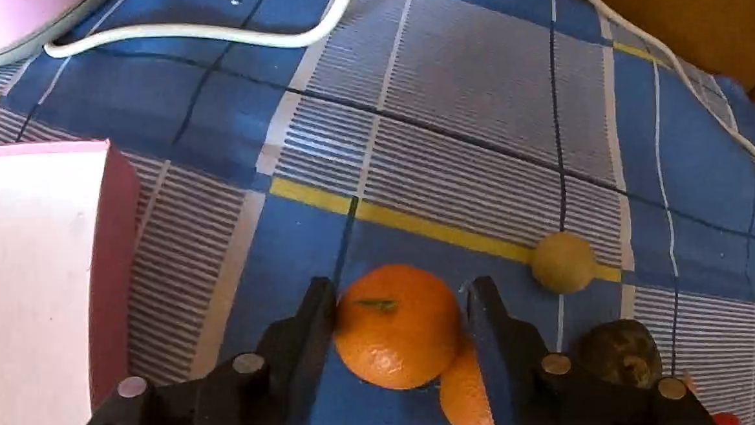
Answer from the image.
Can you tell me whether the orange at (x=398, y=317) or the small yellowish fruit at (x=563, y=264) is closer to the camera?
orange
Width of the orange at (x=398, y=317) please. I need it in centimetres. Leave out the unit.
3.3
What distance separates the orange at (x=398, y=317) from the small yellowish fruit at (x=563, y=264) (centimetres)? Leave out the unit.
8.2
